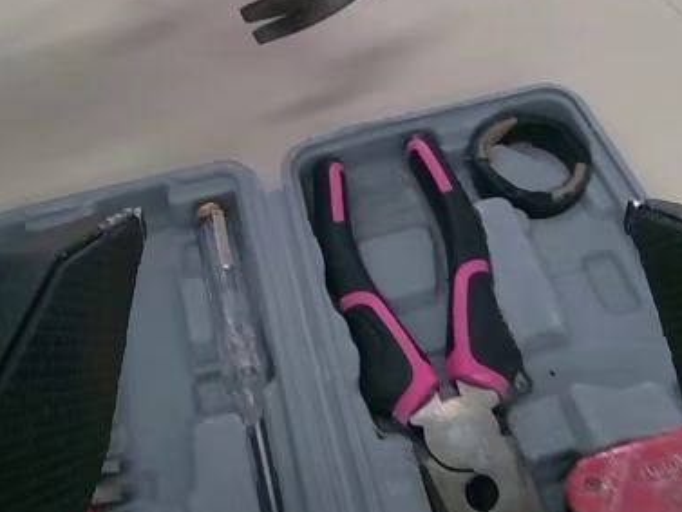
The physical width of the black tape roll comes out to 45 millimeters.
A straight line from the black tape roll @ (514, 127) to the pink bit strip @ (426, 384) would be 113 millimeters long.
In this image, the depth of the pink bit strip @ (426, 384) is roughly 214 millimeters.
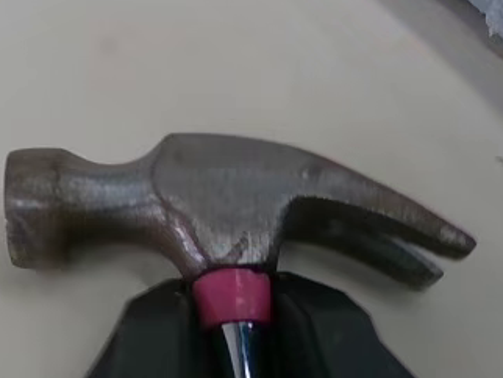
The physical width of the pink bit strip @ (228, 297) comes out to 11 millimeters.
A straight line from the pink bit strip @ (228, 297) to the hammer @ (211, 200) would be 16 millimeters long.
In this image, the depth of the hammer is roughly 97 millimeters.
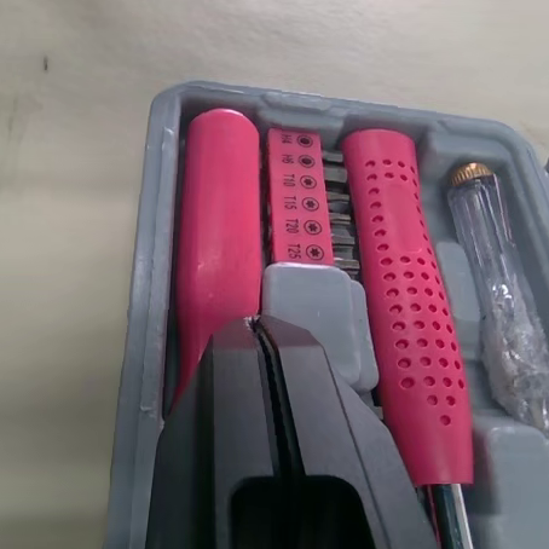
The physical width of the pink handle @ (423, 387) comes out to 20 millimeters.
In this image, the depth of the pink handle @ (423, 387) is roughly 110 millimeters.
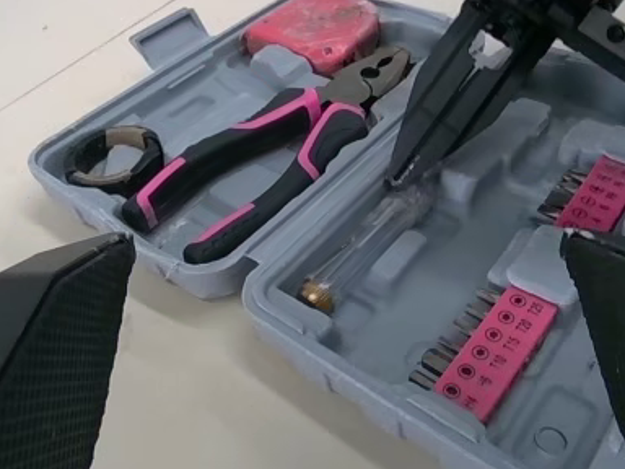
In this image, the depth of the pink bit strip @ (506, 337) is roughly 185 millimeters.
